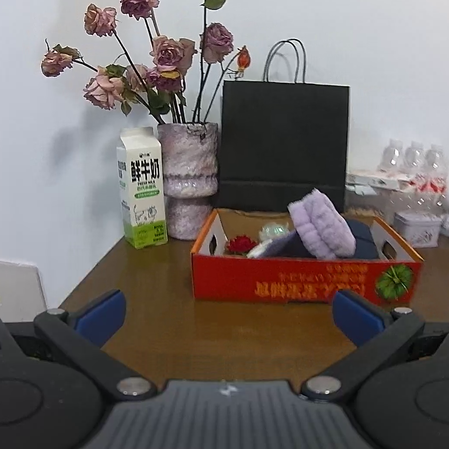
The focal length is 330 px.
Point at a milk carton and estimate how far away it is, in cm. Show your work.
Position in the image: (140, 182)
Opposite edges: (137, 127), (146, 246)
Apparent size = sqrt((146 - 137)^2 + (246 - 127)^2) = 119 px
Real size: about 23.5 cm
Distance = focal length * real size / apparent size = 330 * 23.5 / 119 = 65.2 cm
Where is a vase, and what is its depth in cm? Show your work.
Position in the image: (189, 146)
Opposite edges: (164, 182), (217, 181)
Apparent size = sqrt((217 - 164)^2 + (182 - 181)^2) = 53 px
Real size: about 10.8 cm
Distance = focal length * real size / apparent size = 330 * 10.8 / 53 = 67.2 cm
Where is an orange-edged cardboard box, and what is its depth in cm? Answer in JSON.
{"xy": [387, 279], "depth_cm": 40.9}
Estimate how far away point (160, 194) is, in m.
0.628
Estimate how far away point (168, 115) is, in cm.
63.1
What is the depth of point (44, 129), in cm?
74.0
